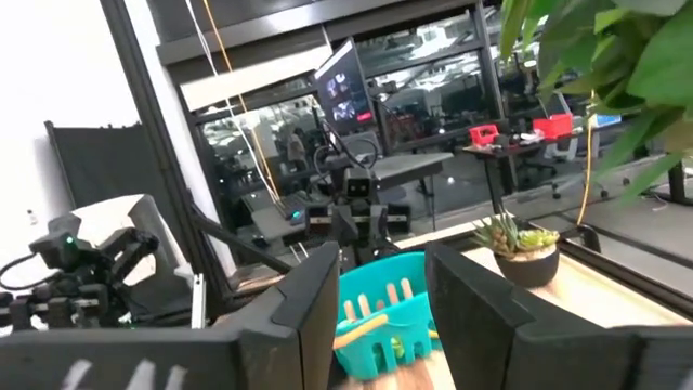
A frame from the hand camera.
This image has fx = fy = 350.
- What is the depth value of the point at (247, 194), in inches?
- 159.2 inches
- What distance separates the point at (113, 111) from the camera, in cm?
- 341.8 centimetres
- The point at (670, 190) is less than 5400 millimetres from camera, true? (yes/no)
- Yes
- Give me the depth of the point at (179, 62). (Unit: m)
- 3.679 metres
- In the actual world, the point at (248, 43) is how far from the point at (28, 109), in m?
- 1.974 metres
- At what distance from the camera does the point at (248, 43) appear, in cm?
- 371.1 centimetres
